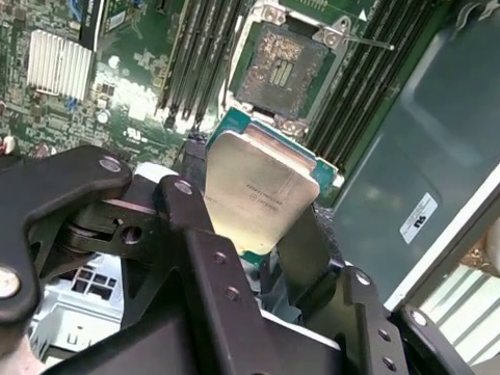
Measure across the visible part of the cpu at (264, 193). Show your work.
Actual size ≈ 4.1 cm
Endpoints: (206, 153), (297, 217)
Size in the image = √((297 − 206)² + (217 − 153)²) = 111 px
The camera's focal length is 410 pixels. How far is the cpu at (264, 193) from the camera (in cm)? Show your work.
Distance = focal length × actual size / size in the image = 410 × 4.1 / 111 = 15.1 cm
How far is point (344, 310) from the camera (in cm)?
10.6
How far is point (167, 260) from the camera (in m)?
0.092
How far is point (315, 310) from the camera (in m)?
0.124
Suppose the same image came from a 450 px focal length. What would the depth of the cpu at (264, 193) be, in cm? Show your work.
Distance = focal length × actual size / size in the image = 450 × 4.1 / 111 = 16.6 cm
